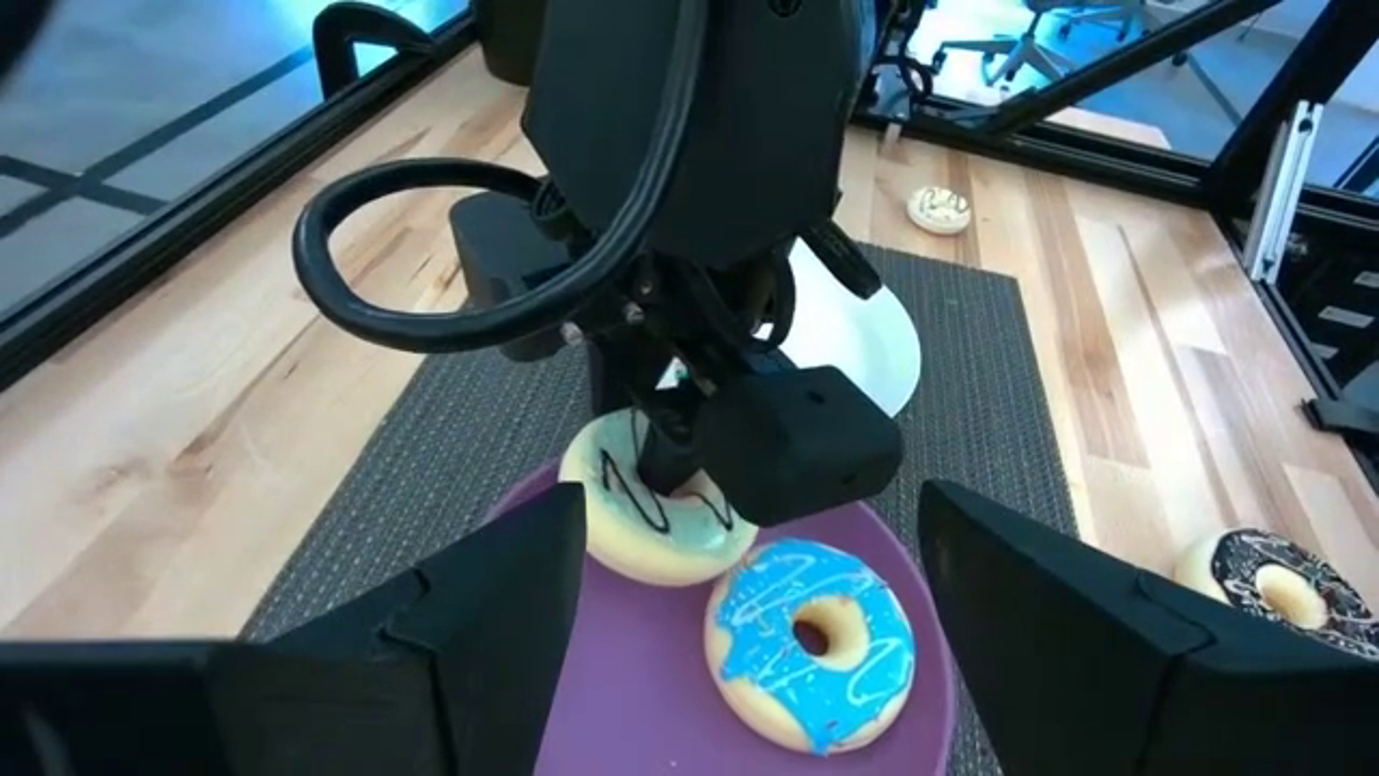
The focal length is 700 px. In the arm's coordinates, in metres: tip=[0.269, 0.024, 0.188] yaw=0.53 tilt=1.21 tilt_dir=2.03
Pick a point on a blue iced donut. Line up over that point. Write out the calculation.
Blue iced donut: at (817, 639)
Going straight down, the gripper lands: below the picture
Gap right in the picture: about 0.066 m
Gap up in the picture: about 0.076 m
Picture right, in the arm's axes = (cos(yaw), sin(yaw)) = (cos(0.53), sin(0.53)) = (0.863, 0.506)
Picture up, in the arm's axes = (-sin(yaw), cos(yaw)) = (-0.506, 0.863)
Move = gap right * picture right + gap up * picture up = 0.066 * (0.863, 0.506) + 0.076 * (-0.506, 0.863) = (0.019, 0.099) m
New position = tip + move = (0.269, 0.024) + (0.019, 0.099) = (0.288, 0.123) m
Length of the move = sqrt(0.019^2 + 0.099^2) = 0.101 m
Lined up before moving (within 0.02 m)? 0.101 >= 0.02, so no
